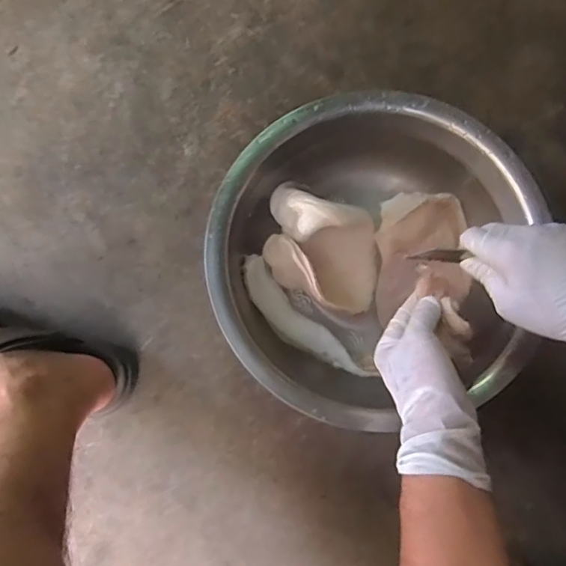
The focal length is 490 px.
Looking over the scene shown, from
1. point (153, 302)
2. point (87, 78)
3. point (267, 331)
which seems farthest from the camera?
point (87, 78)

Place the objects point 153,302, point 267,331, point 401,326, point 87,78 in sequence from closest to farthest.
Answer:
point 401,326 < point 267,331 < point 153,302 < point 87,78

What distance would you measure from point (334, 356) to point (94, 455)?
0.295 m

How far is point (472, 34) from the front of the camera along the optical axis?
0.652 metres

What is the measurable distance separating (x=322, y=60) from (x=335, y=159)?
16.3cm

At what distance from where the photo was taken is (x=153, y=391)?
0.560m

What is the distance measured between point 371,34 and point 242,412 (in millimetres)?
510

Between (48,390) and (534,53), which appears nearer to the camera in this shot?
(48,390)

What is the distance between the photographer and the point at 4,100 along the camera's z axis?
0.637 metres

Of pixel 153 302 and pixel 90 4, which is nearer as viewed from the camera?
pixel 153 302

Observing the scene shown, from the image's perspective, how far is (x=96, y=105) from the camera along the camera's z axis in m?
0.632

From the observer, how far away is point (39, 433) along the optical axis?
0.407 m

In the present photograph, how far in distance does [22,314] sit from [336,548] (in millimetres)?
440

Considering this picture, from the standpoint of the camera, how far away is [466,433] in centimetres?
35.7

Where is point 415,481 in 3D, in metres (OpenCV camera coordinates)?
(0.091, 0.135, 0.336)

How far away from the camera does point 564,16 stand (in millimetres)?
657

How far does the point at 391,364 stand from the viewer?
40.2cm

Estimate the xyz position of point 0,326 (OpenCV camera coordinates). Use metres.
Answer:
(-0.310, 0.047, 0.541)

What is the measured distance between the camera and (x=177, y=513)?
0.537 metres

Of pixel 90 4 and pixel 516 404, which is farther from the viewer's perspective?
pixel 90 4

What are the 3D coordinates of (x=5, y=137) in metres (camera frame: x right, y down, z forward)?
(-0.354, -0.186, 0.629)

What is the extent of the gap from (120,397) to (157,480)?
3.97 inches

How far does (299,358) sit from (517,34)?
0.522 m
